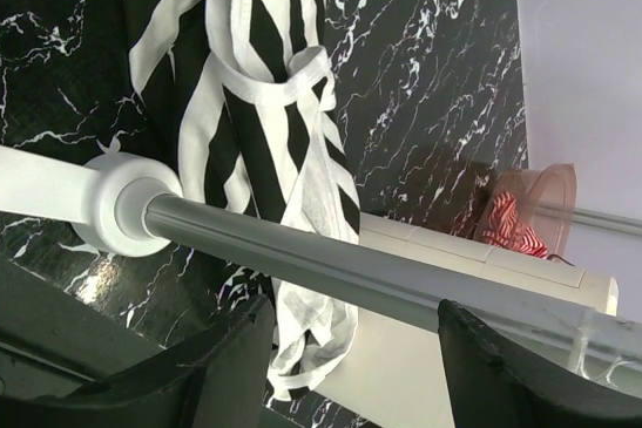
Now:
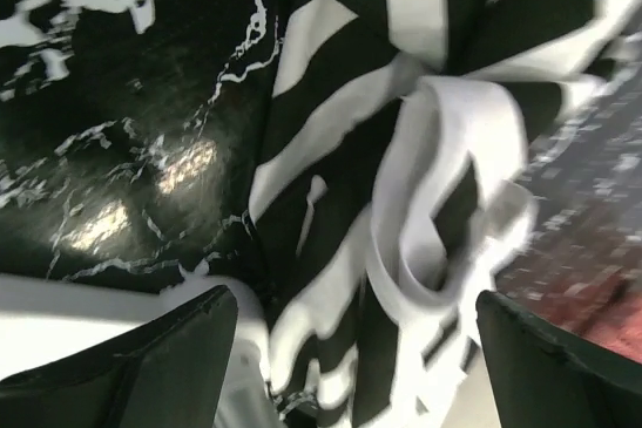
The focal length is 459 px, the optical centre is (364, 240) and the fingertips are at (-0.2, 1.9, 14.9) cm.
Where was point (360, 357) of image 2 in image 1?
[245, 160]
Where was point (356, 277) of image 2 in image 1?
[219, 97]
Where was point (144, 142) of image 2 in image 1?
[46, 30]
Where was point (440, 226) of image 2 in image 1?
[259, 49]
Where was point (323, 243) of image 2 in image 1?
[187, 72]
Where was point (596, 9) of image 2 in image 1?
out of view
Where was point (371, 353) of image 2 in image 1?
[248, 145]
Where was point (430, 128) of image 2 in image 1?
out of view
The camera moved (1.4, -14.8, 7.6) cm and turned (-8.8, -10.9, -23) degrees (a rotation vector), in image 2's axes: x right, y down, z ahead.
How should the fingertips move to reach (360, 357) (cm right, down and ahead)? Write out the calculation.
Match in image 1: (245, 160)
Lens distortion: small
Without the rotation = (245, 160) rotated by (8.8, 10.9, 23) degrees = (385, 65)
Disparity in y = 65 − 357 = -292 px
Pixels from centre = 65 − 240 = -175 px
Depth = (focal length × move down − pixels from centre × move ahead) ÷ disparity = (459 × (-14.8) − (-175) × 7.6) ÷ (-292) = (-6793.2 − (-1330)) ÷ (-292) = -5463.2 ÷ (-292) = 18.7 cm
Right of the camera = (x − centre x) × depth ÷ focal length = (360 − 364) × 18.7 ÷ 459 = -0.2 cm
Down from the camera = (y − centre y) × depth ÷ focal length = (357 − 240) × 18.7 ÷ 459 = 4.8 cm
From the fingertips = (right, down, depth) − fingertips = (-0.2, 4.8, 18.7) − (-0.2, 1.9, 14.9) = (0.0, 2.9, 3.8) cm
Between the fingers? no
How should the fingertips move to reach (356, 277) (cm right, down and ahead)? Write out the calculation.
Match in image 1: (219, 97)
Lens distortion: small
Without the rotation = (219, 97) rotated by (8.8, 10.9, 23) degrees = (385, -9)
Disparity in y = -9 − 277 = -286 px
Pixels from centre = -9 − 240 = -249 px
Depth = (focal length × move down − pixels from centre × move ahead) ÷ disparity = (459 × (-14.8) − (-249) × 7.6) ÷ (-286) = (-6793.2 − (-1892.4)) ÷ (-286) = -4900.8 ÷ (-286) = 17.1 cm
Right of the camera = (x − centre x) × depth ÷ focal length = (356 − 364) × 17.1 ÷ 459 = -0.3 cm
Down from the camera = (y − centre y) × depth ÷ focal length = (277 − 240) × 17.1 ÷ 459 = 1.4 cm
From the fingertips = (right, down, depth) − fingertips = (-0.3, 1.4, 17.1) − (-0.2, 1.9, 14.9) = (-0.1, -0.5, 2.2) cm
Between the fingers? no
